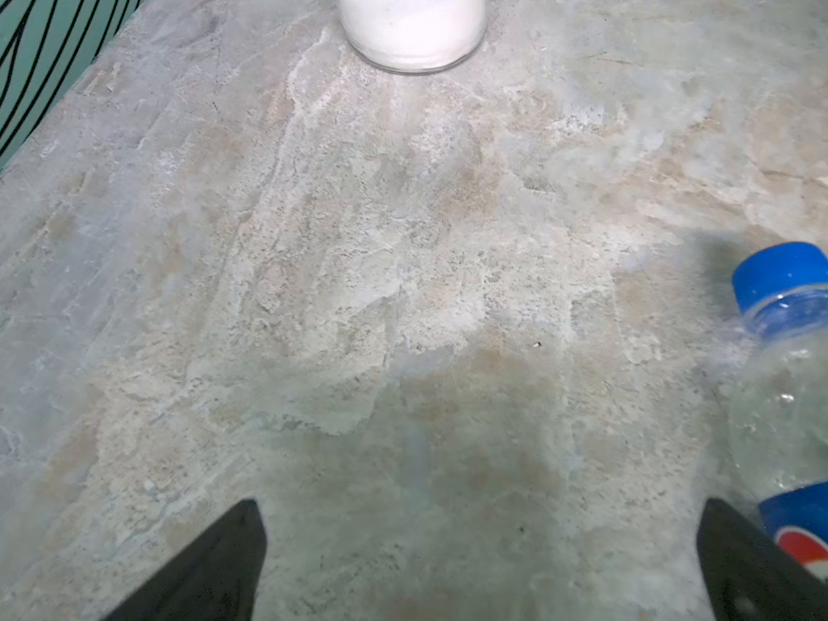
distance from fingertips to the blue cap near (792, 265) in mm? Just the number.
125
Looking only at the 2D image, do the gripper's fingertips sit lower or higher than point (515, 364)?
lower
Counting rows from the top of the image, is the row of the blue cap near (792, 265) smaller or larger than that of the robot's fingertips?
smaller
